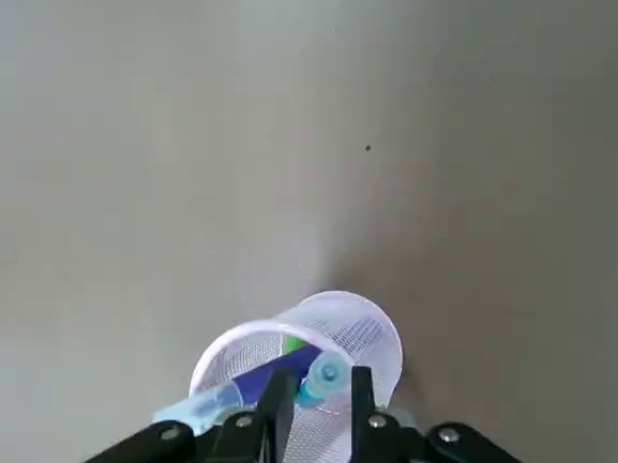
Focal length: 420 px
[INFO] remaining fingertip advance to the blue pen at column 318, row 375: 1.8 centimetres
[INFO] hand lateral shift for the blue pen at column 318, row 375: left 0.3 centimetres
